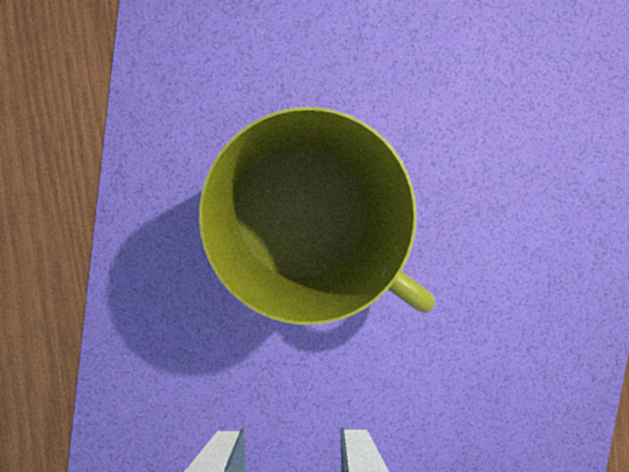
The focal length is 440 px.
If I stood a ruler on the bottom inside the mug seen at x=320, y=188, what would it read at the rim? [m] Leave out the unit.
0.092

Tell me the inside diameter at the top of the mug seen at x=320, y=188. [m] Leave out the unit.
0.080

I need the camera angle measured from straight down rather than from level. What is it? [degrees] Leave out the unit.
5

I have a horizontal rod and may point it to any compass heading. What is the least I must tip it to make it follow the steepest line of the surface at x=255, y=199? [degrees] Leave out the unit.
0

